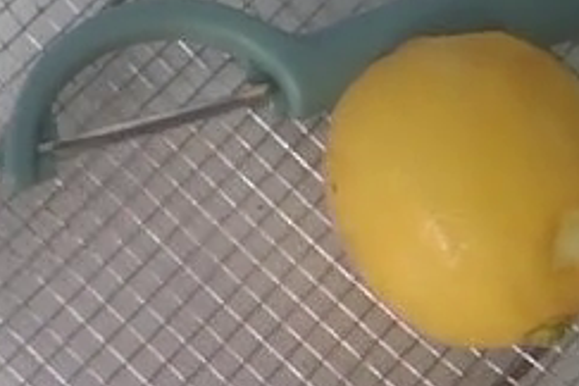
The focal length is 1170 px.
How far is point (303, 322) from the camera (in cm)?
26.8
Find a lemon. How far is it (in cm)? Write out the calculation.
Location: (477, 184)
Opposite edges: (477, 34), (477, 346)
Span in pixels = 346 - 34 = 312 px
True span ≈ 6.3 cm
Distance from the camera = focal length · true span / span in pixels = 1170 · 6.3 / 312 = 23.6 cm
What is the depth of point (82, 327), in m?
0.264
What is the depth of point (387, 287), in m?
0.241
